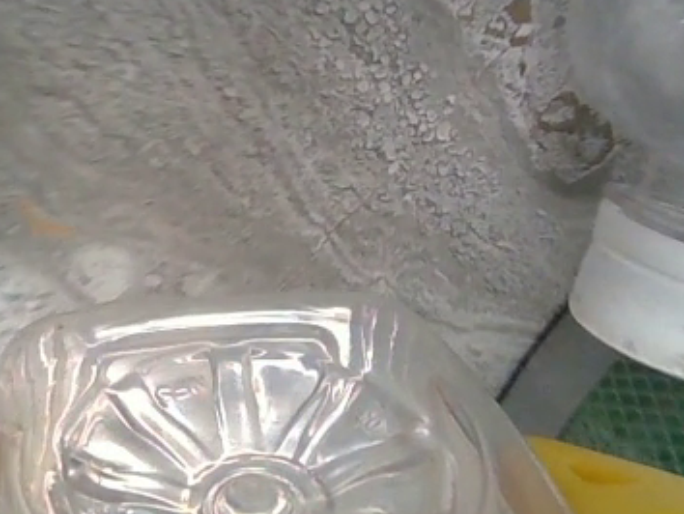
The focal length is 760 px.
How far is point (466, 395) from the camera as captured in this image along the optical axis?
0.09 m

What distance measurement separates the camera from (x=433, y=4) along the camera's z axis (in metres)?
0.13

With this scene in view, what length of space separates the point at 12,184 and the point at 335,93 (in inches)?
2.12

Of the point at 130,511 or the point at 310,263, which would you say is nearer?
the point at 130,511

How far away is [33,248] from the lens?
0.11m

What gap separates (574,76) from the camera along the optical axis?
14.7cm

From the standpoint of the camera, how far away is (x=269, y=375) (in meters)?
0.09

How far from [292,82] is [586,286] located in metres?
0.06

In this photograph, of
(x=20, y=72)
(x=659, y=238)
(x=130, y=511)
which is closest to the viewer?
(x=130, y=511)

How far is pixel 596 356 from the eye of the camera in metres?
0.16

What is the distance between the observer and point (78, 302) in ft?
0.40

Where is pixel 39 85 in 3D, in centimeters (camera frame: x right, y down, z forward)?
(-4.4, -2.5, 10.4)

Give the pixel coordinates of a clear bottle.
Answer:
(250, 489)

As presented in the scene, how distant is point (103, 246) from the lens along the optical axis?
0.390ft

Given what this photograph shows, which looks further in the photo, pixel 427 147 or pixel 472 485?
pixel 427 147

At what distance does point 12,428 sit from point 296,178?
0.219 ft

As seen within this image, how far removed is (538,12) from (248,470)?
3.86 inches

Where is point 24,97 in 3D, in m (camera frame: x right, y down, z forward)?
(-0.046, -0.023, 0.104)
